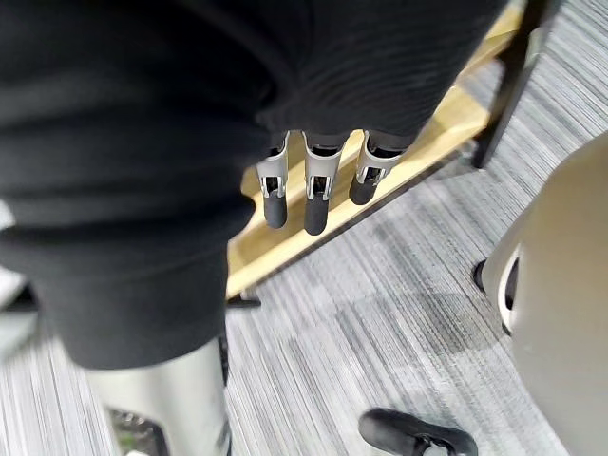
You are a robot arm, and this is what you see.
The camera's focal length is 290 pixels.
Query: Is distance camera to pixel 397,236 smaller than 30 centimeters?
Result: No
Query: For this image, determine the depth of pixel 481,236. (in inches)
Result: I'd say 19.2 inches.
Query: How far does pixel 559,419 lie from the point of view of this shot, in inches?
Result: It's about 6.5 inches away.
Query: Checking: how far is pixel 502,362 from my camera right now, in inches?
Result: It's roughly 17.6 inches from the lens.
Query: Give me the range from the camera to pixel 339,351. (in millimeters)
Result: Roughly 540 millimeters.
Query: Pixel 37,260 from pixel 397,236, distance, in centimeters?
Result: Close to 54.3 centimeters.
